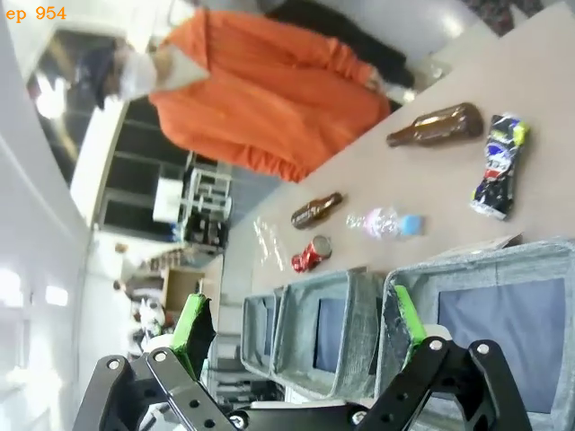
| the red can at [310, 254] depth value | 30 inches. |
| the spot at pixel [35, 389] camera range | 87 inches. |
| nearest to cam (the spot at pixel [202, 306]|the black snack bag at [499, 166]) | The spot at pixel [202, 306]. |
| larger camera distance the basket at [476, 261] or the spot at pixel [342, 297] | The spot at pixel [342, 297]. |
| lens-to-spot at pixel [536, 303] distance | 12 inches. |
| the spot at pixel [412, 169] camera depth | 22 inches. |
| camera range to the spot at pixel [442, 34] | 60 inches. |
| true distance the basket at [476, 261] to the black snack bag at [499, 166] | 5 inches. |
